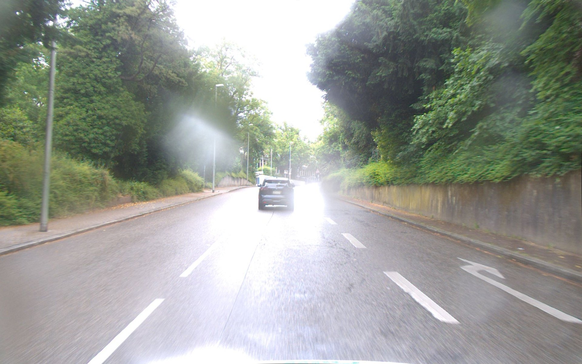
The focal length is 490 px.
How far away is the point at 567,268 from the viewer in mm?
8646

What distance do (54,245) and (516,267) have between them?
10.3m

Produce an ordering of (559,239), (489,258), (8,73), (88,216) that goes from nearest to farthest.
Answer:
(489,258) < (559,239) < (8,73) < (88,216)

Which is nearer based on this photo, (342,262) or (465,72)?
(342,262)

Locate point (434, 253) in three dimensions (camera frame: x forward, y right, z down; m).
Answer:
(10.62, 3.02, 1.53)

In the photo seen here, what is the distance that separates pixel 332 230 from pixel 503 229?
486cm

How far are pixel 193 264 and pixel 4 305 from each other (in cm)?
318

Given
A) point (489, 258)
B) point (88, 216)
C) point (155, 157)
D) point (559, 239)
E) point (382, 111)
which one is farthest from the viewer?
point (155, 157)

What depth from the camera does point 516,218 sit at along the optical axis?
13263mm

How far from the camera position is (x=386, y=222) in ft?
59.9

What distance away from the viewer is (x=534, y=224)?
40.2 feet

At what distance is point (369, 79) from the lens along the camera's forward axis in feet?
70.5

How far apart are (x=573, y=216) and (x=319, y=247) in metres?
5.58

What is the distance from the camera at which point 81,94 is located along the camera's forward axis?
24107 millimetres

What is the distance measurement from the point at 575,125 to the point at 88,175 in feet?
60.1

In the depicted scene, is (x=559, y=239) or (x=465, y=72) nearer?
(x=559, y=239)

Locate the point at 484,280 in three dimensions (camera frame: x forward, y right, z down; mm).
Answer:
(7700, 2973, 1522)

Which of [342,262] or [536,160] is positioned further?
[536,160]

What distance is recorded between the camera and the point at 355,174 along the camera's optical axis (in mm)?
39787

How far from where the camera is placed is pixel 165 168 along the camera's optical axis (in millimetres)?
33989

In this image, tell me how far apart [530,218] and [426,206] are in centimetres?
877

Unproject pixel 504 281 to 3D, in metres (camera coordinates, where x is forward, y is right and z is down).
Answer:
(7.66, 3.26, 1.53)

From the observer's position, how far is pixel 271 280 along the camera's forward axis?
7406 millimetres
